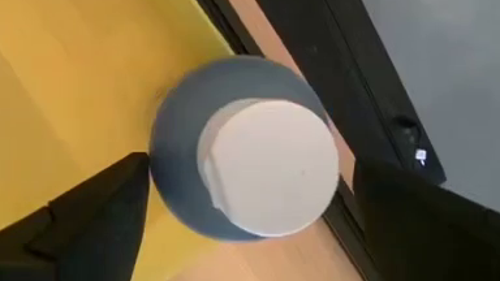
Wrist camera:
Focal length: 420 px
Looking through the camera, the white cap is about 8.4 cm away.
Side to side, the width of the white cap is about 2.8 cm.
